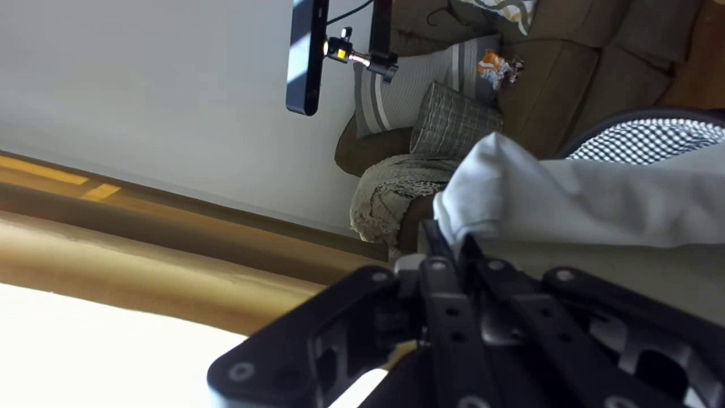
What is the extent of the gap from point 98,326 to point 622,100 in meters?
1.636

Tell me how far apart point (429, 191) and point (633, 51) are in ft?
2.722

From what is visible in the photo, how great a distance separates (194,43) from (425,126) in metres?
1.077

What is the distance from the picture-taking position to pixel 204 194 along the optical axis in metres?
2.047

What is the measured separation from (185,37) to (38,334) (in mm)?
1448

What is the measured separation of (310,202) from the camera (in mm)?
2160

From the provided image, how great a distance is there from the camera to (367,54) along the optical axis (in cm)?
57.3

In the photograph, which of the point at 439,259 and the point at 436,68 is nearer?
the point at 439,259

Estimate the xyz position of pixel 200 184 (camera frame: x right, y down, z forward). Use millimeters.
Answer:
(-805, -105, 2026)

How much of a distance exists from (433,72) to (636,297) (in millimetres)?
1728

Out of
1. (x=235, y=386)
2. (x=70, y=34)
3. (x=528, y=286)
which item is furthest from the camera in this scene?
(x=70, y=34)

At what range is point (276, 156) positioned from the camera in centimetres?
204.4

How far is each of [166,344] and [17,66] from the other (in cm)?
170.1

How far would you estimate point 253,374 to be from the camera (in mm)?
84

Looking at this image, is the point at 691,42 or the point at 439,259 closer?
the point at 439,259

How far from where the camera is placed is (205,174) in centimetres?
201.1

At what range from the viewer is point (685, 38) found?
4.619ft

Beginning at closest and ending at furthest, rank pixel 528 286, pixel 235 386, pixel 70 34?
1. pixel 235 386
2. pixel 528 286
3. pixel 70 34

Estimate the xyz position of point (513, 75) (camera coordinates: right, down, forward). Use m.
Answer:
(0.530, -0.471, 1.495)

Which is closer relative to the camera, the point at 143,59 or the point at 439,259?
the point at 439,259

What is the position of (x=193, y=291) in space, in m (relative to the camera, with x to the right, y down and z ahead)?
(-0.312, 0.155, 0.753)

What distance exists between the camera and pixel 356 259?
39.68 inches

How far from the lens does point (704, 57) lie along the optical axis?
1.391 metres
